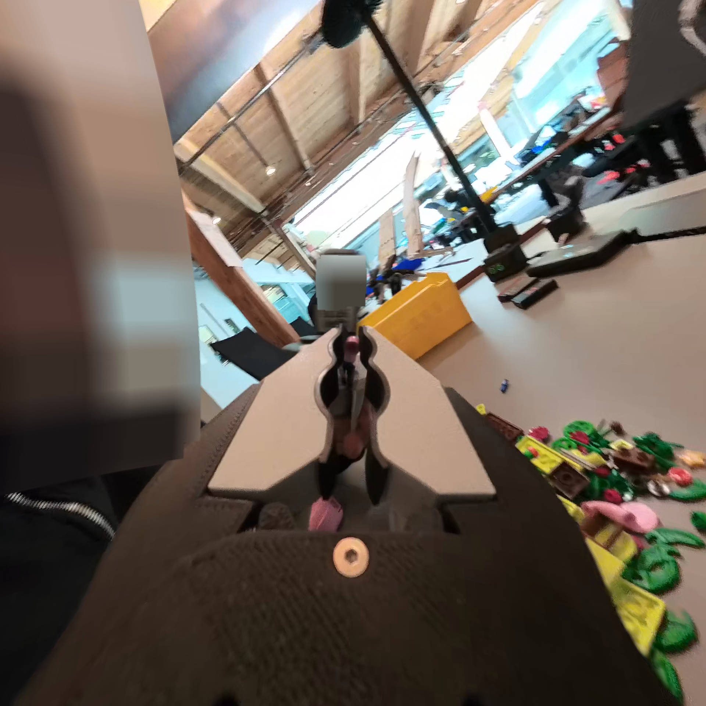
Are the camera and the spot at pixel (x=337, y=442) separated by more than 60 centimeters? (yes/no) no
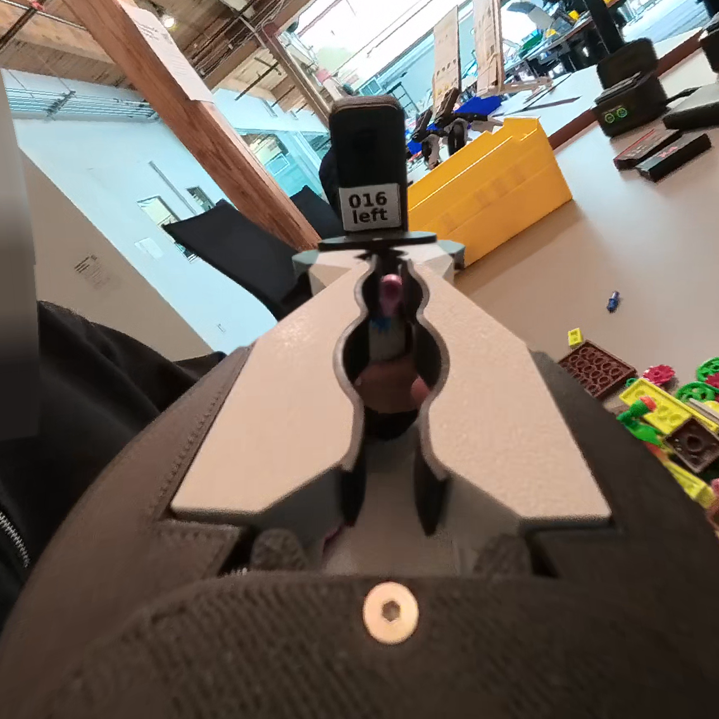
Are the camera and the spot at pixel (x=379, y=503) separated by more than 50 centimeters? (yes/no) no
